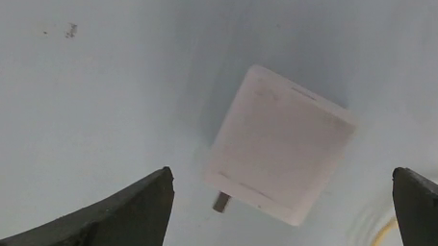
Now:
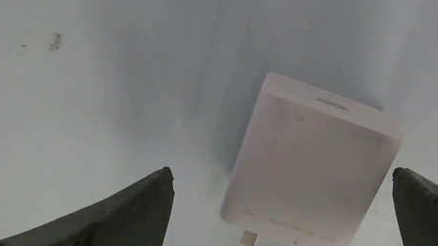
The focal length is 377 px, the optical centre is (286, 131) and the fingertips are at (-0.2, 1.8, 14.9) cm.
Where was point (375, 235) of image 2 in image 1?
[330, 209]
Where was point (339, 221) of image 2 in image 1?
[300, 191]
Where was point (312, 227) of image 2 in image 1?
[275, 194]
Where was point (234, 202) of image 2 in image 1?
[211, 163]
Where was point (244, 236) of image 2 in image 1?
[218, 199]
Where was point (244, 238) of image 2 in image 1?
[218, 201]
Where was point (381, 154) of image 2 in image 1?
[339, 137]
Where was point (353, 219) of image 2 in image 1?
[312, 191]
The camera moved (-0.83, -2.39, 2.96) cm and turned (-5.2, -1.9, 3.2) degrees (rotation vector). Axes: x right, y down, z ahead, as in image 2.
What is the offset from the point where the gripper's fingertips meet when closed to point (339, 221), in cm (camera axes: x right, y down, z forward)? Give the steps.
In image 1: (300, 191)
Lens distortion: small
With the camera's turn undone = (300, 191) rotated by (5.2, 1.9, -3.2) degrees = (315, 155)
Shift in y = 155 - 221 = -66 px
Pixels from centre = 155 - 131 = 24 px
Depth = (focal length * move down - pixels from centre * move ahead) / shift = (377 * (-2.39) - 24 * 2.96) / (-66) = (-901.03 - 71.04) / (-66) = -972.07 / (-66) = 14.7 cm
Right of the camera = (x - centre x) * depth / focal length = (339 - 286) * 14.7 / 377 = 2.1 cm
Down from the camera = (y - centre y) * depth / focal length = (221 - 131) * 14.7 / 377 = 3.5 cm
From the fingertips = (right, down, depth) - fingertips = (2.1, 3.5, 14.7) - (-0.2, 1.8, 14.9) = (2.3, 1.7, -0.2) cm
If I closed now, would that point be between the fingertips? maybe
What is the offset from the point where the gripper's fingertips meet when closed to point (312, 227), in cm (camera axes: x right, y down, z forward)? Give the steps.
In image 1: (275, 194)
Lens distortion: small
With the camera's turn undone = (275, 194) rotated by (5.2, 1.9, -3.2) degrees = (290, 159)
Shift in y = 159 - 227 = -68 px
Pixels from centre = 159 - 131 = 28 px
Depth = (focal length * move down - pixels from centre * move ahead) / shift = (377 * (-2.39) - 28 * 2.96) / (-68) = (-901.03 - 82.88) / (-68) = -983.91 / (-68) = 14.5 cm
Right of the camera = (x - centre x) * depth / focal length = (312 - 286) * 14.5 / 377 = 1.0 cm
Down from the camera = (y - centre y) * depth / focal length = (227 - 131) * 14.5 / 377 = 3.7 cm
From the fingertips = (right, down, depth) - fingertips = (1.0, 3.7, 14.5) - (-0.2, 1.8, 14.9) = (1.2, 1.9, -0.4) cm
If I closed now, would that point be between the fingertips? yes
